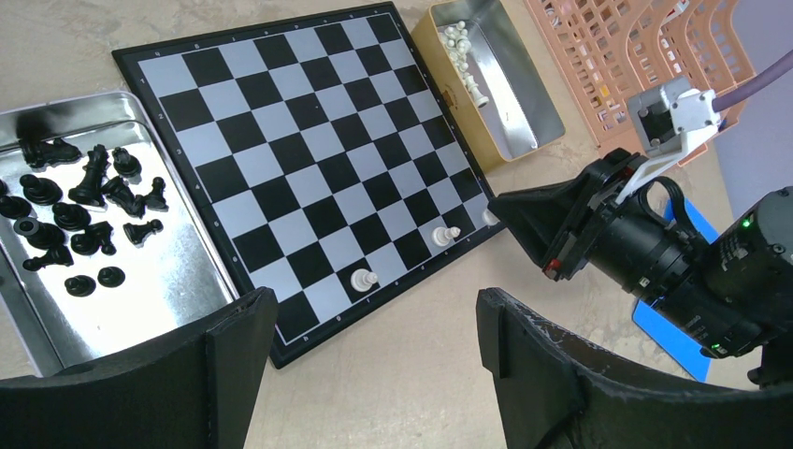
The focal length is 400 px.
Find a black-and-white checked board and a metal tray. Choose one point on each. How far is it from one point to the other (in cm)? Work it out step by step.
Black-and-white checked board: at (325, 164), depth ≈ 36.8 cm
Metal tray: at (177, 287), depth ≈ 30.8 cm
Difference across the image ≈ 14.7 cm
Depth difference = 36.8 − 30.8 = 6.0 cm
Straight-line distance = √(difference across the image² + depth difference²) = √(14.7² + 6.0²) = 15.9 cm
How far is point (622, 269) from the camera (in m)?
0.282
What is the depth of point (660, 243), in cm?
26.7
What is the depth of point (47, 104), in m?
0.265
